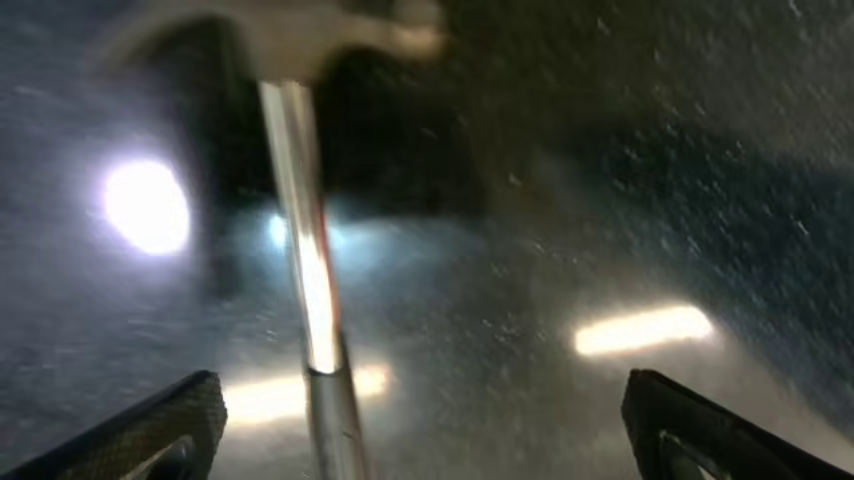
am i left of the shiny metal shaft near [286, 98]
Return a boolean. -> false
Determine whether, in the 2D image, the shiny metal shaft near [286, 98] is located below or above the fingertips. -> above
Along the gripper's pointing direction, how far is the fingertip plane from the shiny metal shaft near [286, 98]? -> around 2.6 cm
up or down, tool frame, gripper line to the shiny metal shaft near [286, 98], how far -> up by 5.7 cm
